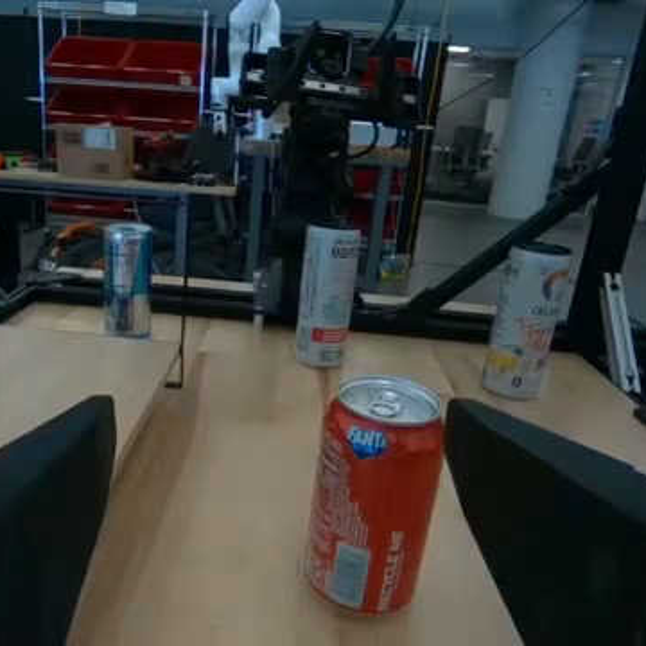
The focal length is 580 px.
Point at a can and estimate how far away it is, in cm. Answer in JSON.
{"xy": [379, 449], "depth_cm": 28.2}
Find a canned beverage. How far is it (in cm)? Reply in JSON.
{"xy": [124, 235], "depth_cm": 62.9}
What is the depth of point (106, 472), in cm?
9.6
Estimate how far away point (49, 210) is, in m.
3.631
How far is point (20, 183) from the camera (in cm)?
305.2
